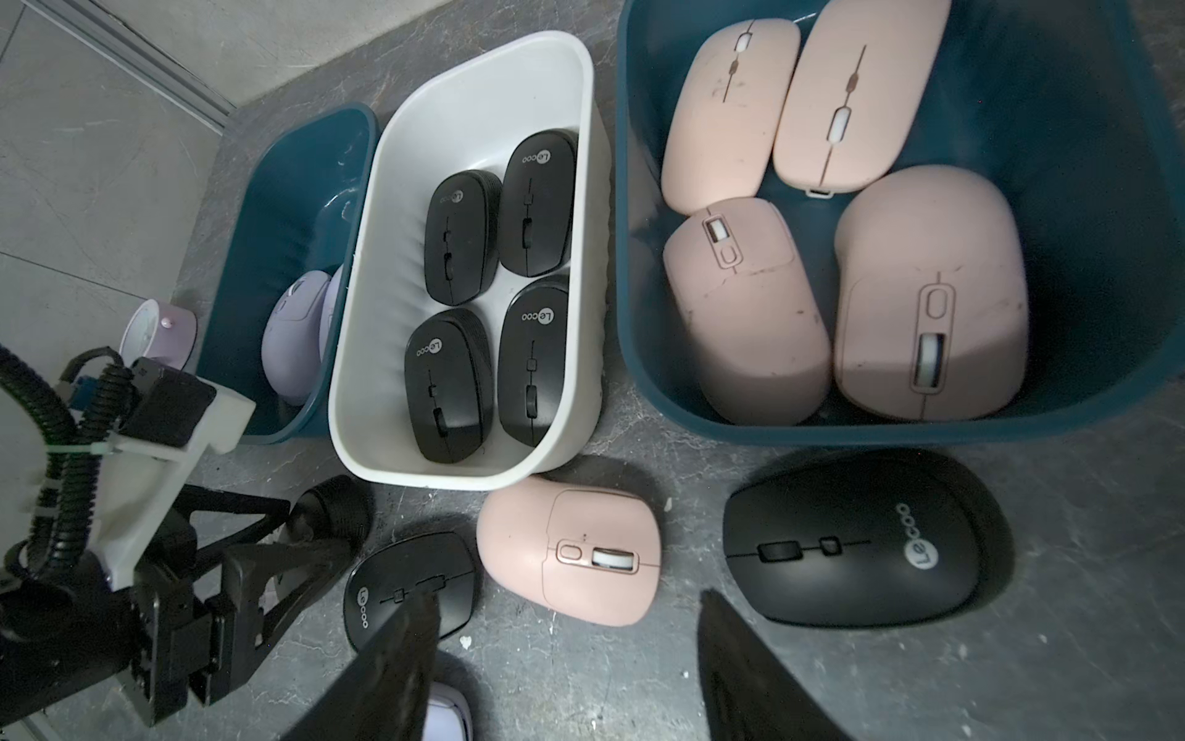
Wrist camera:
Along whichever side is longest, how long is the pink mouse at (569, 546)? No need to be exact.
Answer:
10 cm
What's the range from the camera to the white plastic tub? No need to be exact.
Answer:
27 cm
Tell me the distance from the viewpoint to the pink mouse at (569, 546). No need to be exact.
Answer:
20 cm
How far would I have to move to get from the pink mouse at (569, 546) to the white plastic tub at (520, 91) in a straight line? No need to be exact.
Answer:
26 cm
